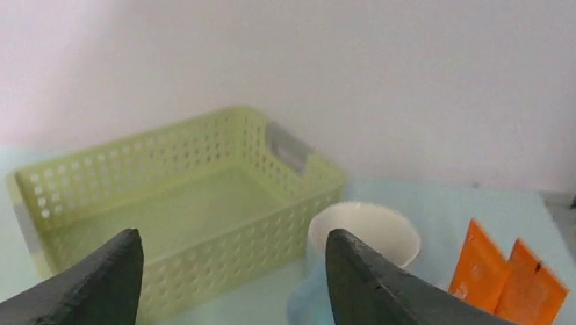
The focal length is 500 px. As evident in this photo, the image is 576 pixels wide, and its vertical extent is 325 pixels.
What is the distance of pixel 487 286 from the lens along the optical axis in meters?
0.318

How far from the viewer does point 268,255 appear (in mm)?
485

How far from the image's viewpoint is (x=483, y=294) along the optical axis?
12.64 inches

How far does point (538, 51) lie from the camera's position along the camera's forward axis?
0.580 metres

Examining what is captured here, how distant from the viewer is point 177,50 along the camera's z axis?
614mm

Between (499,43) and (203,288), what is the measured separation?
1.359 feet

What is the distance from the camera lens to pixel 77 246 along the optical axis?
51.3cm

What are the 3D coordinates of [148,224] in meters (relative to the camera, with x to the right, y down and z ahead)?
(-0.161, 0.071, 0.555)

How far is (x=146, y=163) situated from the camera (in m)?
0.584

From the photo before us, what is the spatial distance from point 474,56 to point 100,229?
0.463m

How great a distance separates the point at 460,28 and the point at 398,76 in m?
0.081

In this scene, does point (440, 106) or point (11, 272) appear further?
point (440, 106)

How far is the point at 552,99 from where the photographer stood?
0.606 m

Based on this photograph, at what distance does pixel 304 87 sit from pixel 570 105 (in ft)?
0.994

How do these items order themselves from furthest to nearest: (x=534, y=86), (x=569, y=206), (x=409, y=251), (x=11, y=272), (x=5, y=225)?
1. (x=569, y=206)
2. (x=534, y=86)
3. (x=5, y=225)
4. (x=11, y=272)
5. (x=409, y=251)

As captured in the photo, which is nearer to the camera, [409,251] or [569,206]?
[409,251]

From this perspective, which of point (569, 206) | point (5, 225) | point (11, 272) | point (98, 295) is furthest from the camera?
point (569, 206)

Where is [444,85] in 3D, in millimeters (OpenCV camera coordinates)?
(179, -89, 608)

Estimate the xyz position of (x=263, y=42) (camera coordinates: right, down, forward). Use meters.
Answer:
(-0.032, -0.142, 0.599)

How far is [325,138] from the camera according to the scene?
657mm

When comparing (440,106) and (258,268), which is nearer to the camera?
(258,268)

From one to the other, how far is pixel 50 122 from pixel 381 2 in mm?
470

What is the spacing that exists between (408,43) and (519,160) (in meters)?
0.209
